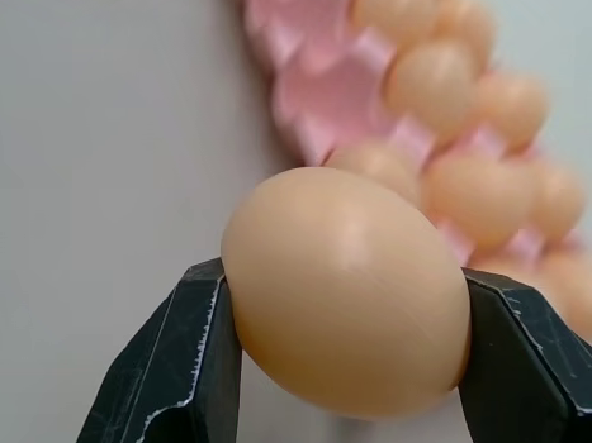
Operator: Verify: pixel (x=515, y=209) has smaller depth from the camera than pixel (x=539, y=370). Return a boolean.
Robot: False
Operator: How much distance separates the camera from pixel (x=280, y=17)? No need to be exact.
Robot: 23cm.
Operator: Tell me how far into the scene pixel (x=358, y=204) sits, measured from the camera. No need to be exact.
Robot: 8cm.
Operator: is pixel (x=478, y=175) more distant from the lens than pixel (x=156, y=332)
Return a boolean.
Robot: True
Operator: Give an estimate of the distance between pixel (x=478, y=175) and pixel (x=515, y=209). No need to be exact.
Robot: 2cm.
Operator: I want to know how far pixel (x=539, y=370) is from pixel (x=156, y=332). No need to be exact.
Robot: 5cm.
